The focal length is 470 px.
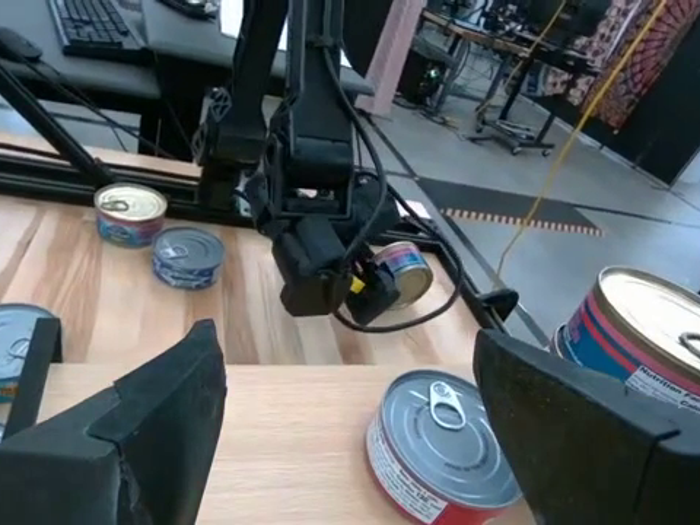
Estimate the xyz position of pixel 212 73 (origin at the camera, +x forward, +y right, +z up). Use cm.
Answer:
(84.3, -25.2, 34.5)

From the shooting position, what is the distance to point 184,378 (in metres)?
0.079

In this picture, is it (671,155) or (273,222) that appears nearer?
(273,222)

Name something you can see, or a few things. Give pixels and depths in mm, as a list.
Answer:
- single tin (444,439): 262 mm

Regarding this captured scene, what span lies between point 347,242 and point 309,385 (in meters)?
0.218

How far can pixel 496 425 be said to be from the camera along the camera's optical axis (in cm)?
10.5

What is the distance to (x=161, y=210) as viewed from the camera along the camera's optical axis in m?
0.578

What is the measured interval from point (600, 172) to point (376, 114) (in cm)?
262.8

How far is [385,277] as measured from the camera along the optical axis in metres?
0.496

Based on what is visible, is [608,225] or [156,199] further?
[608,225]

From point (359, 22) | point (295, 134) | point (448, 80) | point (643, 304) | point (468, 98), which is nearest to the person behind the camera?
point (643, 304)

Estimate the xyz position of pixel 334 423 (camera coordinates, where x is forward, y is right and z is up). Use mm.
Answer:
(277, -10, -95)

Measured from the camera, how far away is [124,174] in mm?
669

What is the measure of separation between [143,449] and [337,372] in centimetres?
24.9

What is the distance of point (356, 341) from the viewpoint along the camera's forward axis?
57.0cm

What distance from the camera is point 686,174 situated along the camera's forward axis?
16.914 ft

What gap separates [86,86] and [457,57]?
4676 mm

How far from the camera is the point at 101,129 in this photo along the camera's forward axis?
828mm
